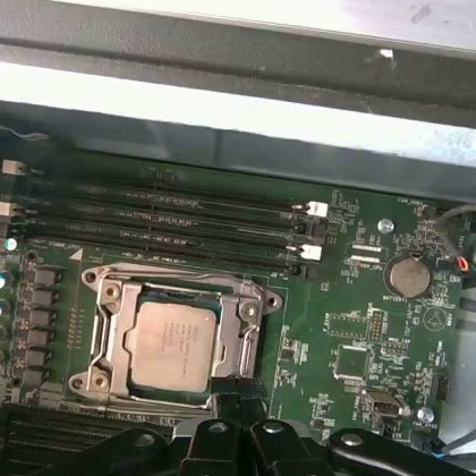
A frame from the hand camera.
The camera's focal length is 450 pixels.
Query: Can you tell how far the coin battery is from the camera?
Result: Roughly 22.7cm.
Query: need width of the cpu
Result: Approximately 4.5cm.
Query: To grasp the coin battery, what opening width is needed?
Result: Just about 2.2cm.
Query: What is the Euclidean distance between the socket @ (111, 308) and the coin battery @ (407, 275)?
Result: It's about 15.2cm.
